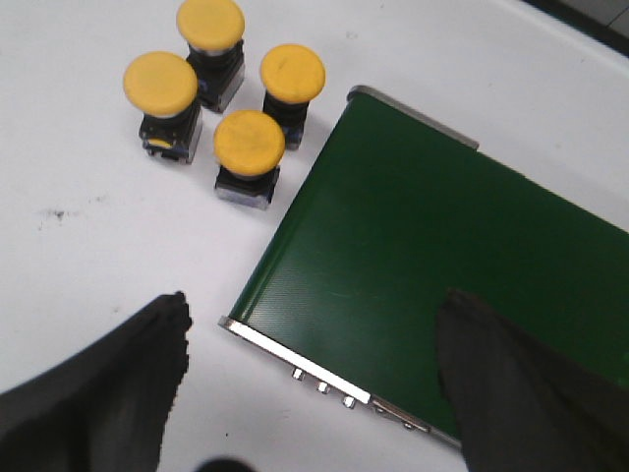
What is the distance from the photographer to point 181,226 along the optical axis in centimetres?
31.2

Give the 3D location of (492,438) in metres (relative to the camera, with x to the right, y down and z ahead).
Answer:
(0.033, 0.042, 0.091)

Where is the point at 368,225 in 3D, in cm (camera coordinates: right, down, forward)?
(2.8, 0.6, 26.0)

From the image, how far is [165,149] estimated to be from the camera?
302 mm

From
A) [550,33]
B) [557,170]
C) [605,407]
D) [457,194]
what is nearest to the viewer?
[605,407]

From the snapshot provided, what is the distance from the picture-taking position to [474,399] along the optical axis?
0.10 meters

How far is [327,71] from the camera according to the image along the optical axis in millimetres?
363

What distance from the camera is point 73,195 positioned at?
0.31 metres

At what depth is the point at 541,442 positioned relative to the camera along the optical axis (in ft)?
0.25

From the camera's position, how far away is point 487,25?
0.40m

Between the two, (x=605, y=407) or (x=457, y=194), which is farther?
(x=457, y=194)

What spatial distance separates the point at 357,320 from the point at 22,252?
20.7 cm

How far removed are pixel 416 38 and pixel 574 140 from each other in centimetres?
14.7

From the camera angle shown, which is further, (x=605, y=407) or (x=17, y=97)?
(x=17, y=97)

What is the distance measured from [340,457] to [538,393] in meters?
0.24

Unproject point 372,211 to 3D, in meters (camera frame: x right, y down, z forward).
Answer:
(0.031, -0.001, 0.262)

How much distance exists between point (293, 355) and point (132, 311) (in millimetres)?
118

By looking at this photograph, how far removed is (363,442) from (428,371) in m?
0.08

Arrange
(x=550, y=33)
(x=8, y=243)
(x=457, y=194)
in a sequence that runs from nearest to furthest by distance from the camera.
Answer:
(x=457, y=194)
(x=8, y=243)
(x=550, y=33)

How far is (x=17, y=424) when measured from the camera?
61mm

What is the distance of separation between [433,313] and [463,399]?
150 millimetres

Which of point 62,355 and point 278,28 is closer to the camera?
point 62,355

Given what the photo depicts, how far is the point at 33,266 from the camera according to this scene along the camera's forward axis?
29.2 centimetres
